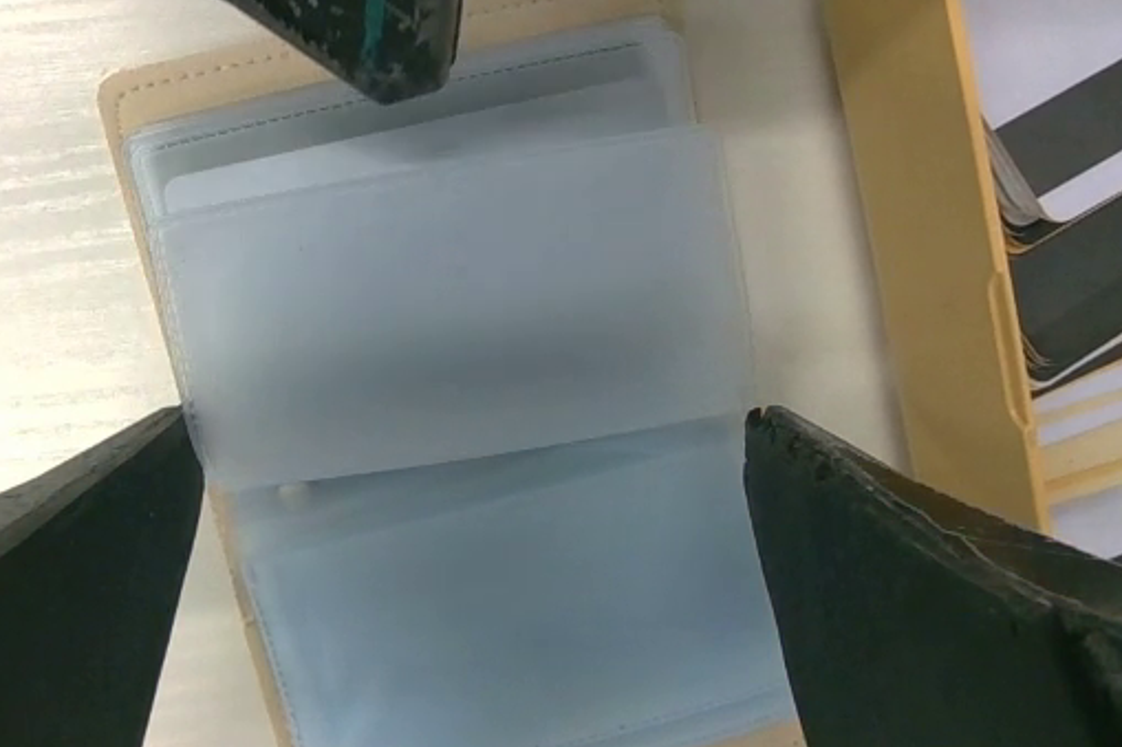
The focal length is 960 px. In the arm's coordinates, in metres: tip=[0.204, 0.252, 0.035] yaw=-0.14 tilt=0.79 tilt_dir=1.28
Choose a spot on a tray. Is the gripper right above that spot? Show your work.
Tray: at (896, 225)
Going straight down, the gripper lands at: (460, 409)
Offset right in the image ≈ 0.078 m
Offset up in the image ≈ 0.030 m
Image right, in the arm's axes = (cos(yaw), sin(yaw)) = (cos(-0.14), sin(-0.14)) = (0.990, -0.140)
Image up, in the arm's axes = (-sin(yaw), cos(yaw)) = (0.140, 0.990)
Move = offset right · image right + offset up · image up = 0.078 · (0.990, -0.140) + 0.030 · (0.140, 0.990) = (0.081, 0.019) m
Target = tip + move = (0.204, 0.252) + (0.081, 0.019) = (0.285, 0.271) m
Distance to move = √(0.081² + 0.019²) = 0.083 m
Lined up (within 0.02 m)? 0.083 ≥ 0.02, so no
